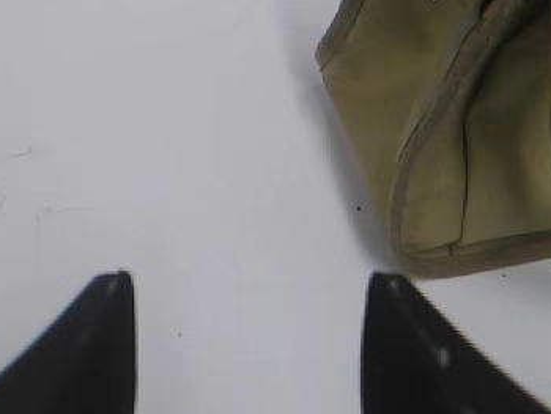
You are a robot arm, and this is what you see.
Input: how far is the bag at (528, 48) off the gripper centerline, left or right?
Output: In the left-right direction, the bag at (528, 48) is displaced from the claw by 0.115m to the right.
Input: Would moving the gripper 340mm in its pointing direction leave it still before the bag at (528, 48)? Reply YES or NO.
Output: NO
